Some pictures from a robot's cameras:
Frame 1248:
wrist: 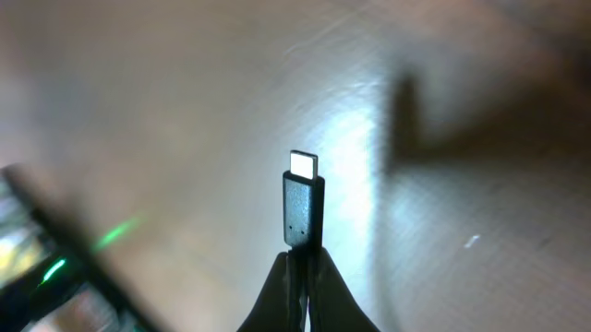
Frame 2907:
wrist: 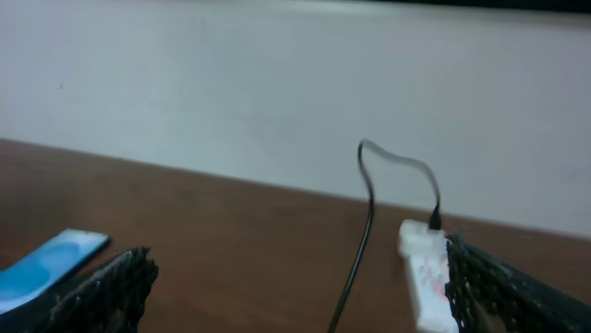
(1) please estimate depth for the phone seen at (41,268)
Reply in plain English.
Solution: Relative to the camera, the phone seen at (41,268) sits at a depth of 0.369 meters.
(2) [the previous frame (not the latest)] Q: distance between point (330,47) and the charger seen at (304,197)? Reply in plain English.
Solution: The distance of point (330,47) from the charger seen at (304,197) is about 0.052 meters.
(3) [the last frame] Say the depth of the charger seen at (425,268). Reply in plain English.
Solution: The charger seen at (425,268) lies at roughly 0.403 meters from the camera.
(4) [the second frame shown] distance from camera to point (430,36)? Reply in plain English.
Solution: Along the camera's viewing axis, point (430,36) is 0.516 meters out.
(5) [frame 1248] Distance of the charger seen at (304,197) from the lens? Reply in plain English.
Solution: Looking through the camera, the charger seen at (304,197) is about 0.083 meters away.
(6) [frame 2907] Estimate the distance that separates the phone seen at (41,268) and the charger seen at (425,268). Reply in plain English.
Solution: As the crow flies, the phone seen at (41,268) to the charger seen at (425,268) is 0.493 meters.
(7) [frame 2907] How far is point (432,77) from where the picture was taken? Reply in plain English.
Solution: Point (432,77) lies at roughly 0.537 meters from the camera.
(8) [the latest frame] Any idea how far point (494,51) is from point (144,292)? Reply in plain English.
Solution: The distance from point (494,51) to point (144,292) is 0.614 meters.
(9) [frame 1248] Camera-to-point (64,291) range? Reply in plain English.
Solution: By my estimate, point (64,291) is 0.360 meters from the camera.
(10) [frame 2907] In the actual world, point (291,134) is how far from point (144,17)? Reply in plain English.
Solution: Point (144,17) lies at a distance from point (291,134) of about 0.379 meters.
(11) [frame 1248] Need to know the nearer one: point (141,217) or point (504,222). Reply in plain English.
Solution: When point (141,217) and point (504,222) are compared by distance to the camera, the closer is point (504,222).
